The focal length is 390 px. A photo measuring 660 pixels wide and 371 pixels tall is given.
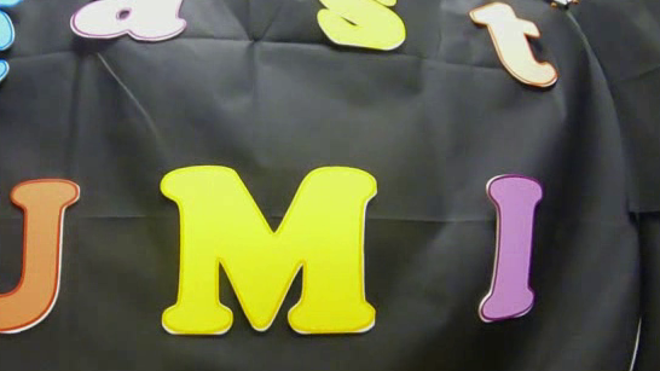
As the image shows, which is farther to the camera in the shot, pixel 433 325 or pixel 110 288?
pixel 433 325

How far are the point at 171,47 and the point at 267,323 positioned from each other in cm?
54.6

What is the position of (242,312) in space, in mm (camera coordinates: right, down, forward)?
(-130, 219, 548)

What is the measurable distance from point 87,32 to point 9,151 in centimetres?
28.3

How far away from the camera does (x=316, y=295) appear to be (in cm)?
59.2

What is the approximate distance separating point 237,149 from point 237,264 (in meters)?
0.204

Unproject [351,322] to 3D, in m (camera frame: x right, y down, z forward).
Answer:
(0.043, 0.248, 0.606)

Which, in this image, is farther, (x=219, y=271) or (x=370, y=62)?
(x=370, y=62)

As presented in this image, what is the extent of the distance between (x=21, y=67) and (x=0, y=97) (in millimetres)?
74

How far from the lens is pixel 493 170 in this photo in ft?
2.435

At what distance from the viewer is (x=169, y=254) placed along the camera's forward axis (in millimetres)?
527

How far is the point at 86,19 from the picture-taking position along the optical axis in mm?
558

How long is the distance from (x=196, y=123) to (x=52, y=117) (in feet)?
0.780

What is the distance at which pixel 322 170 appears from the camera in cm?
63.5

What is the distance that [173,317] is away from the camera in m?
0.508

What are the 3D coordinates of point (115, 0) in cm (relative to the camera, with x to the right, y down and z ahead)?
(-33.9, -43.0, 58.4)

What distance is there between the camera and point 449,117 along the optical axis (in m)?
0.762

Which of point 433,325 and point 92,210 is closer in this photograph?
point 92,210

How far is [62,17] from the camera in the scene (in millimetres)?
546

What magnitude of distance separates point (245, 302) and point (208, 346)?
0.098 m

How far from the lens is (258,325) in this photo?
0.550 metres
